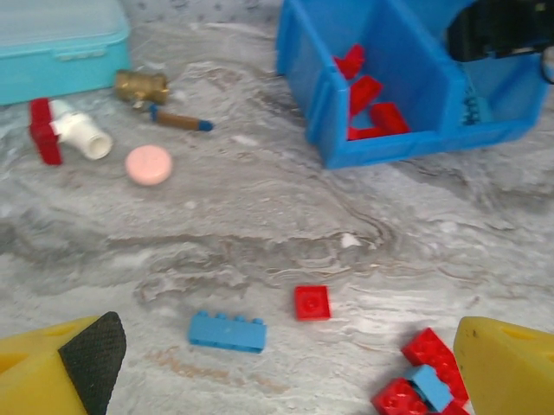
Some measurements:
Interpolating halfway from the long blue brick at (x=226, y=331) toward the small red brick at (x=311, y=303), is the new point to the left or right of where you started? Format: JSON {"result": "right"}
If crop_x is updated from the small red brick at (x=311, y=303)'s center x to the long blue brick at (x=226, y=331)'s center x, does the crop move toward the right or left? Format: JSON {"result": "left"}
